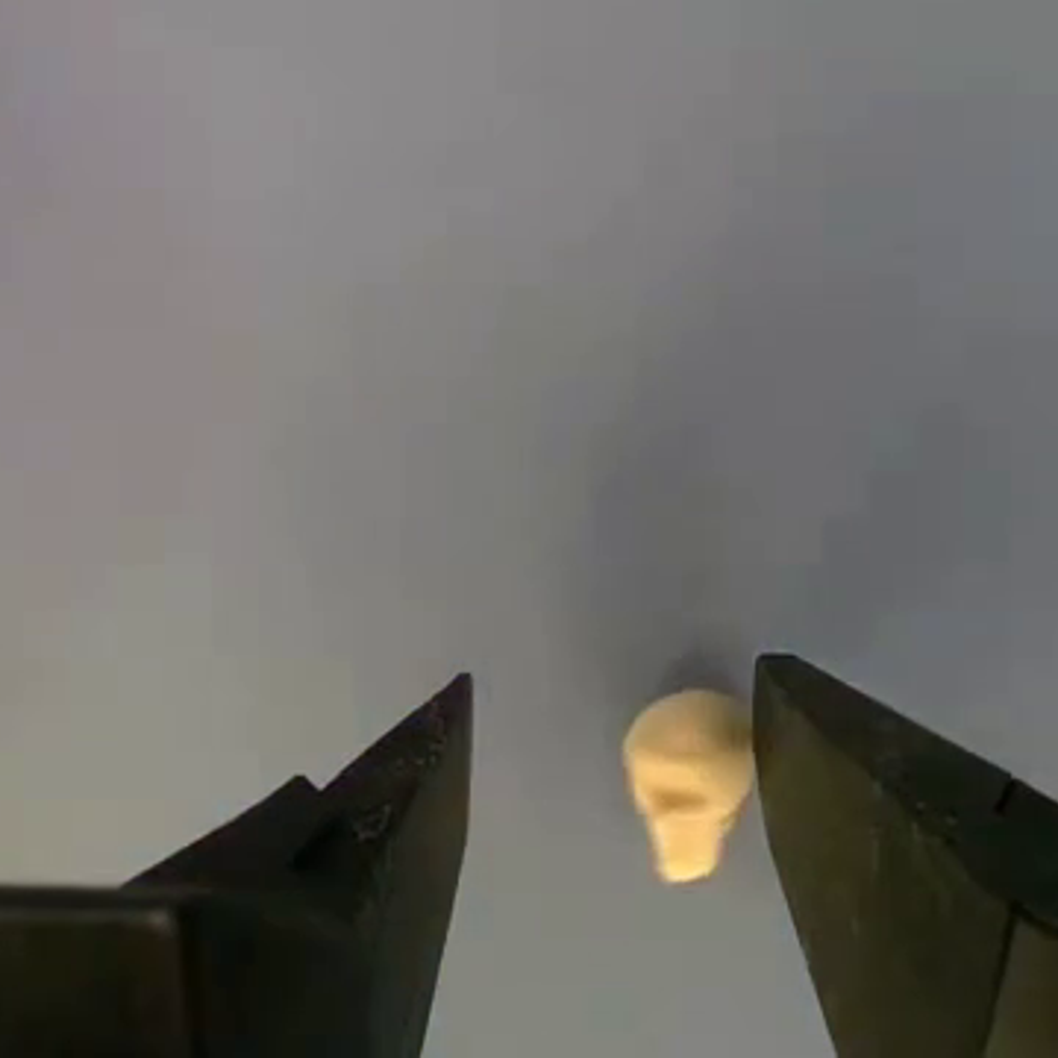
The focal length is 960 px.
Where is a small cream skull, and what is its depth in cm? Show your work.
Position in the image: (686, 739)
Opposite edges: (676, 695), (712, 871)
Span in pixels = sqrt((712 - 676)^2 + (871 - 695)^2) = 180 px
Physical span ≈ 2.2 cm
Distance = focal length * physical span / span in pixels = 960 * 2.2 / 180 = 11.7 cm
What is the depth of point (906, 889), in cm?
7.1
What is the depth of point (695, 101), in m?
0.102
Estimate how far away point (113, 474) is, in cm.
13.2
